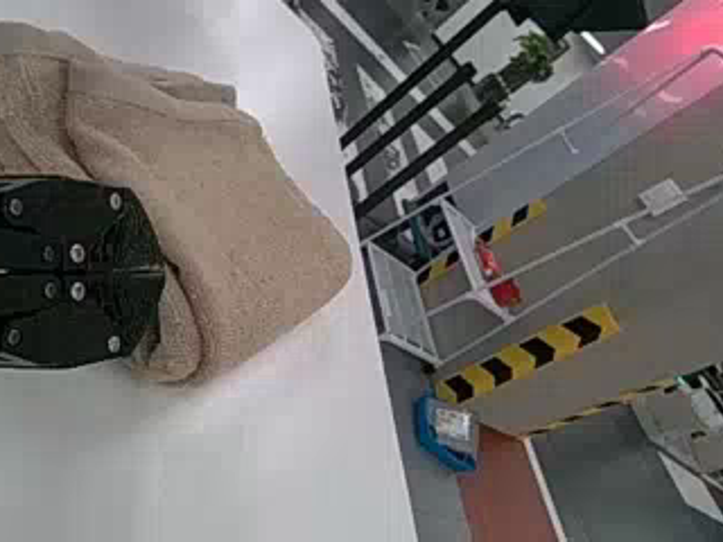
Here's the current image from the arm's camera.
ok so pixel (701, 513) and pixel (577, 504), which one is further away from the camera in this shot
pixel (701, 513)
ok so pixel (73, 475) and pixel (462, 504), which one is further away from the camera in this shot
pixel (462, 504)
ok so pixel (565, 154) and pixel (477, 274), which one is further away from the camera in this shot
pixel (565, 154)
How far is pixel (570, 208) from me, looking through this camera, in m? Leave out the unit.
2.20
